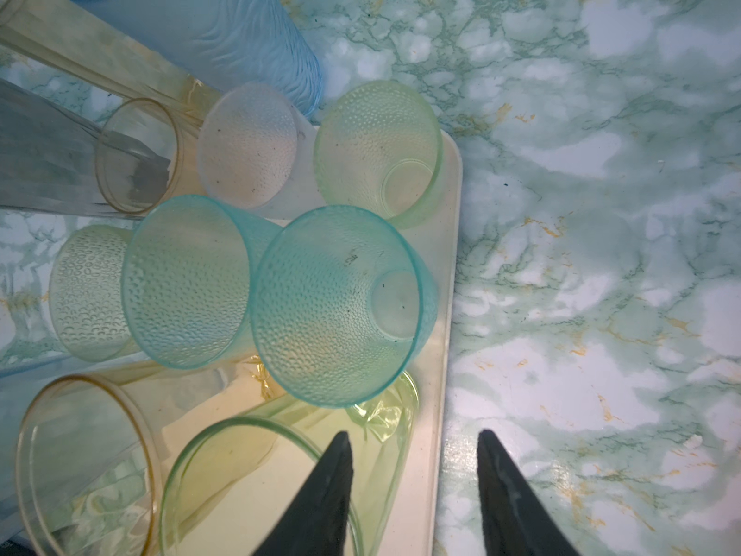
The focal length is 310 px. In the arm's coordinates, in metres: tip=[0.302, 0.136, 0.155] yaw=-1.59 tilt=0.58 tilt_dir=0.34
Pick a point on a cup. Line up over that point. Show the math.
Cup: pixel (198, 244)
Where the gripper would land: (451, 354)
Offset right in the picture ≈ -0.112 m
Offset up in the picture ≈ 0.066 m
Picture right, in the arm's axes = (cos(yaw), sin(yaw)) = (cos(-1.59), sin(-1.59)) = (-0.019, -1.000)
Picture up, in the arm's axes = (-sin(yaw), cos(yaw)) = (1.000, -0.019)
Move = offset right × picture right + offset up × picture up = -0.112 × (-0.019, -1.000) + 0.066 × (1.000, -0.019) = (0.068, 0.111) m
New position = tip + move = (0.302, 0.136) + (0.068, 0.111) = (0.370, 0.247) m
Length of the move = √(0.068² + 0.111²) = 0.130 m
Already lined up (within 0.02 m)? 0.130 ≥ 0.02, so no
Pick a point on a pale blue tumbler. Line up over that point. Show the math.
Pale blue tumbler: pixel (235, 43)
Where the gripper would land: (451, 354)
Offset right in the picture ≈ -0.115 m
Offset up in the picture ≈ 0.179 m
Picture right, in the arm's axes = (cos(yaw), sin(yaw)) = (cos(-1.59), sin(-1.59)) = (-0.019, -1.000)
Picture up, in the arm's axes = (-sin(yaw), cos(yaw)) = (1.000, -0.019)
Move = offset right × picture right + offset up × picture up = -0.115 × (-0.019, -1.000) + 0.179 × (1.000, -0.019) = (0.181, 0.112) m
New position = tip + move = (0.302, 0.136) + (0.181, 0.112) = (0.483, 0.248) m
Length of the move = √(0.181² + 0.112²) = 0.213 m
Already lined up (within 0.02 m)? 0.213 ≥ 0.02, so no
